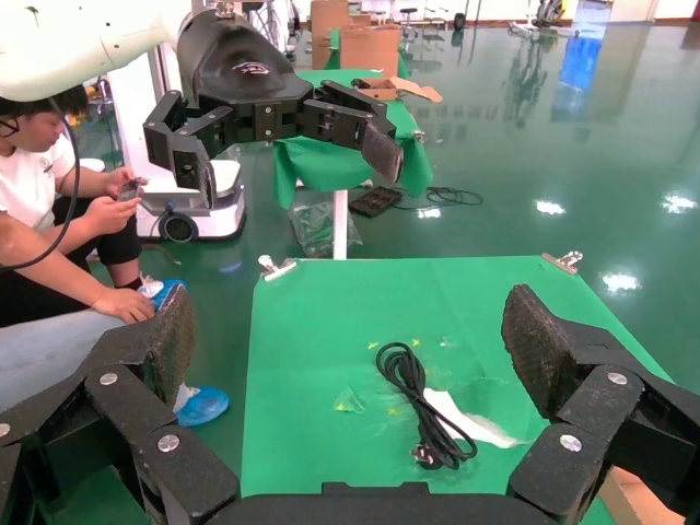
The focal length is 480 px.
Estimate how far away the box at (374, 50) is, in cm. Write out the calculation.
True size ≈ 29.8 cm
Edges: (340, 50), (398, 50)
Size in pixels = 398 - 340 = 58 px
Depth = focal length · true size / size in pixels = 480 · 29.8 / 58 = 246.6 cm
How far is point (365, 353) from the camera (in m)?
0.711
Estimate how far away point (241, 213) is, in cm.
253.0
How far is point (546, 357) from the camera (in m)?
0.120
